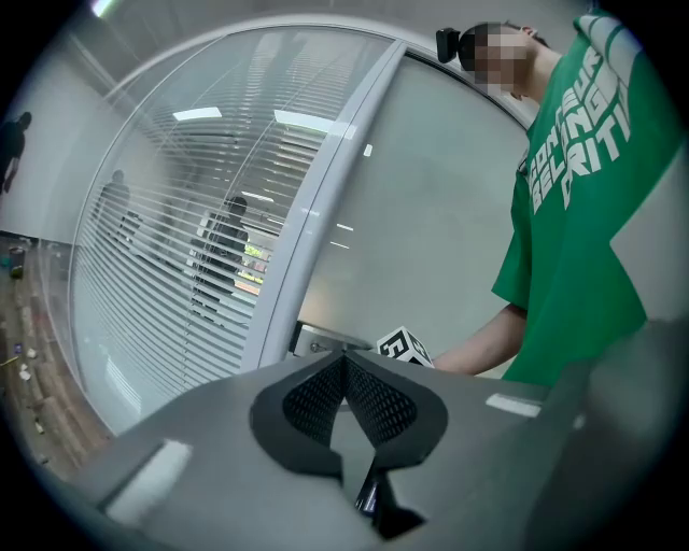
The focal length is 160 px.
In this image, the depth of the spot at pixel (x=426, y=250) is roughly 31.7 cm.
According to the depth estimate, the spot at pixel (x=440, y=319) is 32.7 cm from the camera.
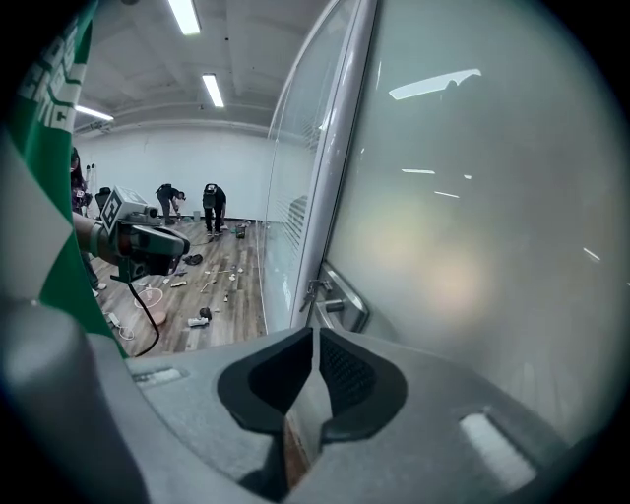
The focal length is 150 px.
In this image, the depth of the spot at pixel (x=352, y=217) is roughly 29.3 cm.
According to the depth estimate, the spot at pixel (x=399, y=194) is 19.8 cm from the camera.
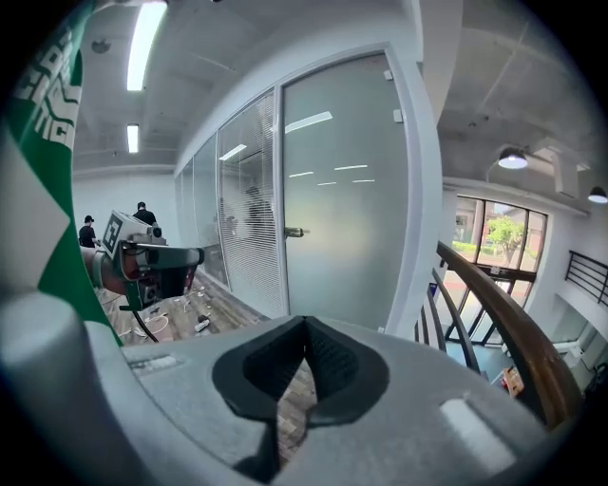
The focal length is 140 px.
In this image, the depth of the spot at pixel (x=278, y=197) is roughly 105.5 cm.
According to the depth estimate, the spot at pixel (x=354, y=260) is 85.8 cm from the camera.
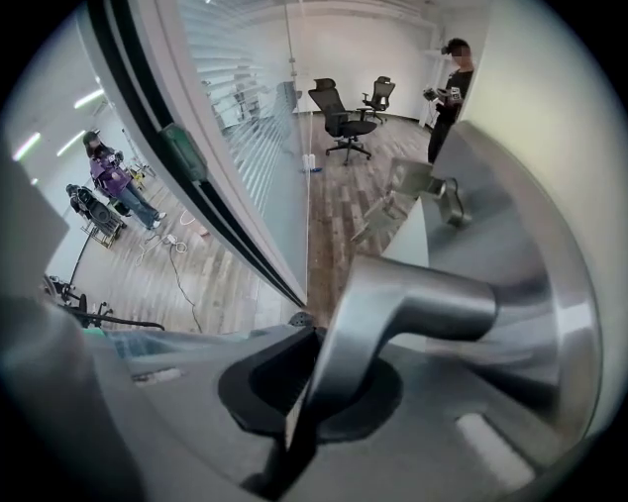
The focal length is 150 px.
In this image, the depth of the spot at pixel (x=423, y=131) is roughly 261.8 cm.
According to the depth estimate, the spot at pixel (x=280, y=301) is 101.3 cm from the camera.
